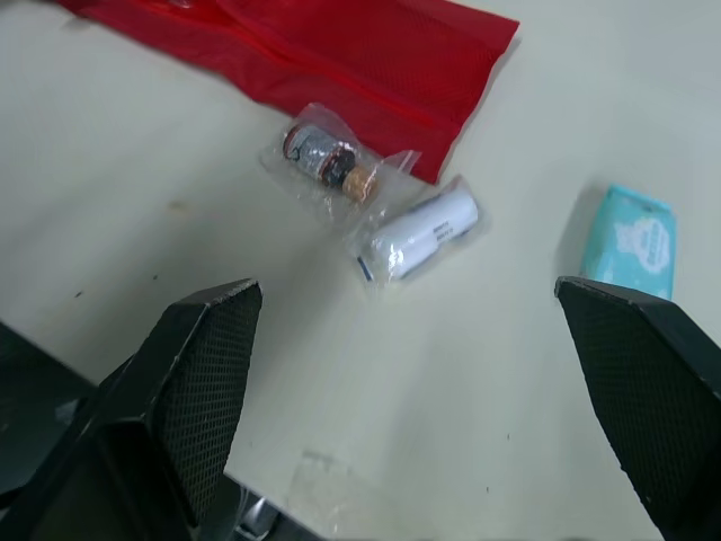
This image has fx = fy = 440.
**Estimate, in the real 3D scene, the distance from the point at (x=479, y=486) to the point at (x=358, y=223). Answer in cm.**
15.4 centimetres

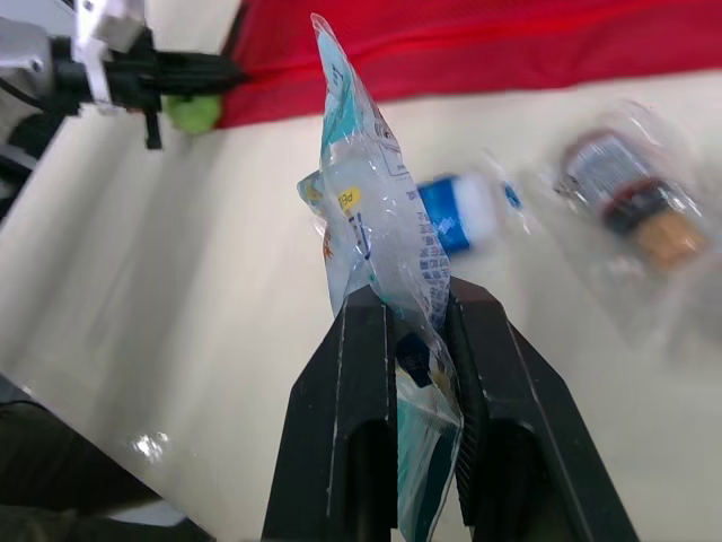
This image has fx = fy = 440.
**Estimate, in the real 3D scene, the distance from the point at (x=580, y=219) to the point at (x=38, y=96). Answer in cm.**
38.0 centimetres

